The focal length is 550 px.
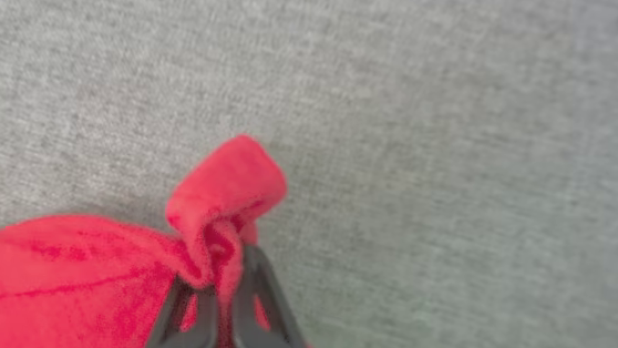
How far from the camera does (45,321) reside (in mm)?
112

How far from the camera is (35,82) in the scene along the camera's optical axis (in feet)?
0.394

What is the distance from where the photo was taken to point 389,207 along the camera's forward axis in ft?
0.405

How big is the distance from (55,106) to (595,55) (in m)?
0.121

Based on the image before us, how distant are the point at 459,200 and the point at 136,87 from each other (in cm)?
7.6

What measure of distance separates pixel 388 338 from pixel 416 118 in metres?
0.049

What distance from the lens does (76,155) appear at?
119mm

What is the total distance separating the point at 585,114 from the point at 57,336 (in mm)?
127

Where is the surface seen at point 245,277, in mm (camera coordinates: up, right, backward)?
(-18, -11, -92)

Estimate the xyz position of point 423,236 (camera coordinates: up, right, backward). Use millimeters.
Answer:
(-14, 25, -124)

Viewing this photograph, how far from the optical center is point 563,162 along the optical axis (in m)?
0.129

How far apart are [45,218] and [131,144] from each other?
2.6cm

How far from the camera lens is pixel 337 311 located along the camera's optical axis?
0.120 m

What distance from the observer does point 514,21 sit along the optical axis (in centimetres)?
13.2

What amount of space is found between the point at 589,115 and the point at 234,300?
0.091m

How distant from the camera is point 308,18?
127mm

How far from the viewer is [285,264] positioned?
120 mm

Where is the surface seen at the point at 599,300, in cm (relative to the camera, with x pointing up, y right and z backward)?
(-2.8, 6.2, -12.6)
